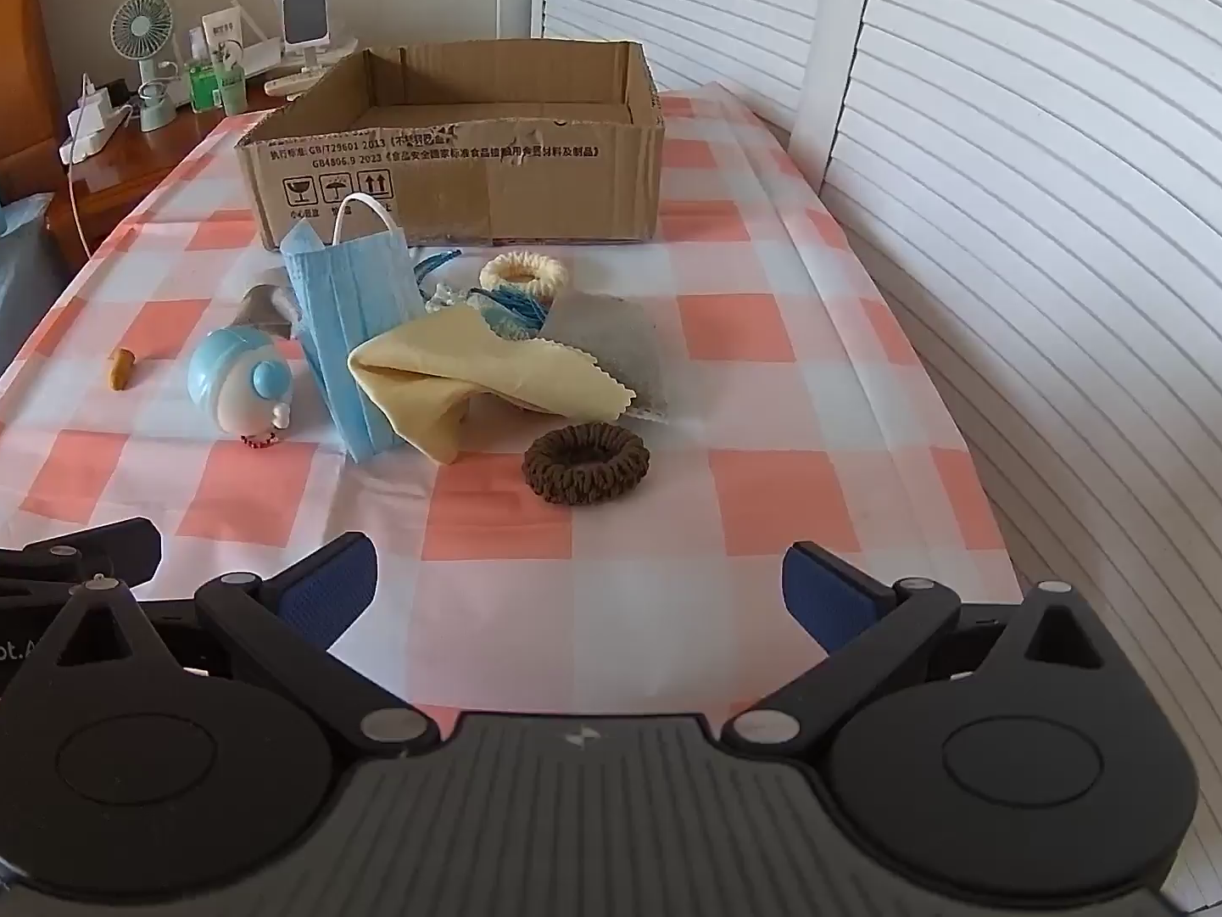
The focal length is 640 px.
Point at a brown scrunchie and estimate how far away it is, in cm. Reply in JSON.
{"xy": [587, 464], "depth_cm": 24.8}
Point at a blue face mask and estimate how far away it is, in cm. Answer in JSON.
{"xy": [349, 324], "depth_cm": 22.6}
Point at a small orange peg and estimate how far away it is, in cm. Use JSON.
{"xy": [122, 368], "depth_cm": 28.3}
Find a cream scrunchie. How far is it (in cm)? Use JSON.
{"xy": [525, 273], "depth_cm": 35.0}
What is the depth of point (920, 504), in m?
0.246
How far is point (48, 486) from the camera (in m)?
0.232
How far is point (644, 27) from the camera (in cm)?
74.8
